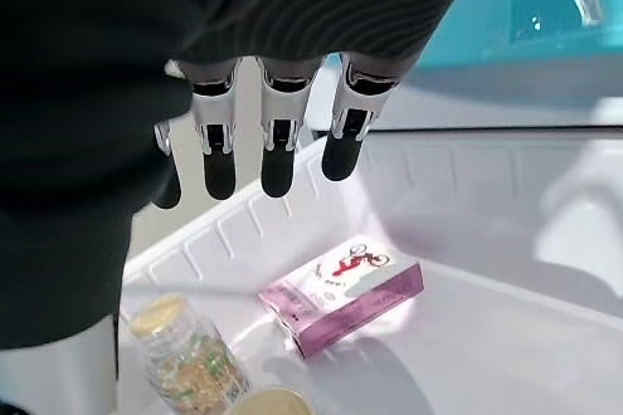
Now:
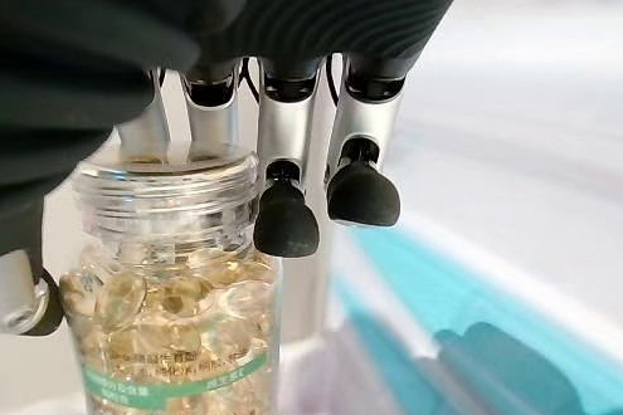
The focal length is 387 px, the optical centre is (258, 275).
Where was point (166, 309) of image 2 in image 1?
moved
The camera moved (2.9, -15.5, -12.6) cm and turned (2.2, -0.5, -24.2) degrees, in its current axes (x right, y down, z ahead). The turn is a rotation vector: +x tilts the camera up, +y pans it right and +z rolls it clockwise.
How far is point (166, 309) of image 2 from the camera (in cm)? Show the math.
Same point in image 1: it moved, so can't triangulate
Depth ≈ 8.8 cm
